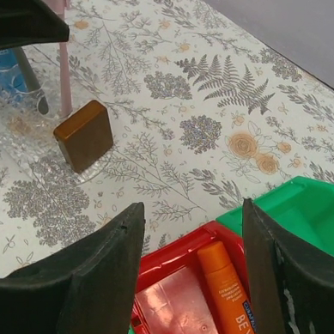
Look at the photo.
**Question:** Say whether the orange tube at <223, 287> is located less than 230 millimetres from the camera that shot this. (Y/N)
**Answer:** N

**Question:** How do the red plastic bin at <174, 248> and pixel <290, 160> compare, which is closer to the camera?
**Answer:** That's the red plastic bin at <174, 248>.

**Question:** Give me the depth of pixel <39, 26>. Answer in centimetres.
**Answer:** Depth: 25.6 centimetres.

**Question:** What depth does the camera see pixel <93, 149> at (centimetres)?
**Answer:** It's roughly 40.3 centimetres from the lens.

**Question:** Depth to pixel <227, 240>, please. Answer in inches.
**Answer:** Looks like 12.6 inches.

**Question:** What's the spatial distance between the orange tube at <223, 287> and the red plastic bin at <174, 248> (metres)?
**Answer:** I'd say 0.062 metres.

